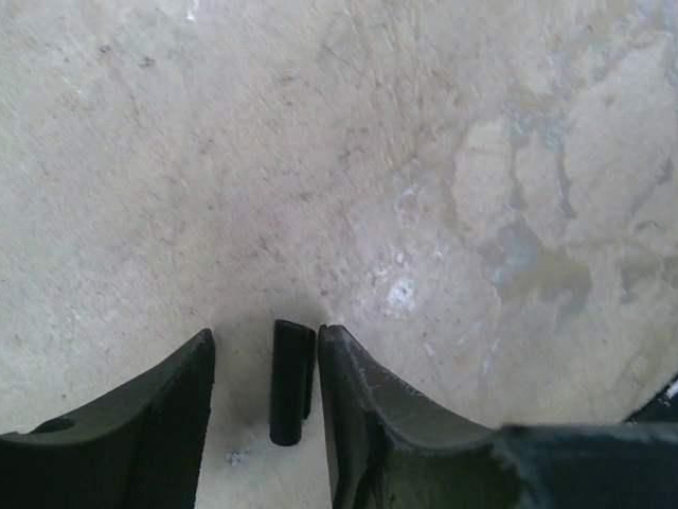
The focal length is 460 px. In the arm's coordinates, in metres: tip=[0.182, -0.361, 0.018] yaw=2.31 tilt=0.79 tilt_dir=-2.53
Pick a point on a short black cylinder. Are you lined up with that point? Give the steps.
Short black cylinder: pixel (292, 336)
Where the gripper would land if it went straight down: (272, 330)
Error right in the image: about 0.007 m
Error up in the image: about -0.002 m
Image right, in the arm's axes = (cos(yaw), sin(yaw)) = (cos(2.31), sin(2.31)) = (-0.674, 0.739)
Image up, in the arm's axes = (-sin(yaw), cos(yaw)) = (-0.739, -0.674)
Move = error right * image right + error up * image up = 0.007 * (-0.674, 0.739) + (-0.002) * (-0.739, -0.674) = (-0.003, 0.007) m
Target = tip + move = (0.182, -0.361) + (-0.003, 0.007) = (0.179, -0.354) m
Length of the move = sqrt((-0.003)^2 + 0.007^2) = 0.008 m
Lined up (within 0.02 m)? 0.008 < 0.02, so yes
